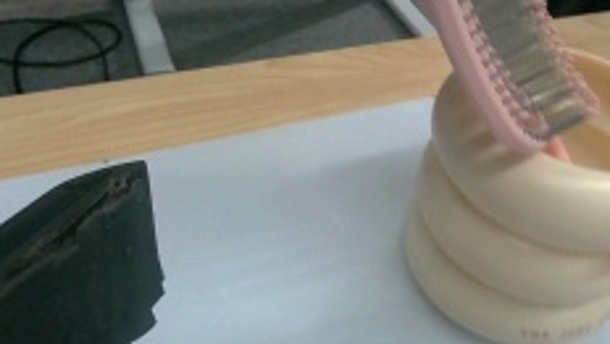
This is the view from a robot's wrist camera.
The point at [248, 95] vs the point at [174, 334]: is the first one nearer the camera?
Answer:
No.
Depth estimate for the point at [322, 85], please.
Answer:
Approx. 401 mm.
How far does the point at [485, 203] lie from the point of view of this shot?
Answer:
Approx. 194 mm.
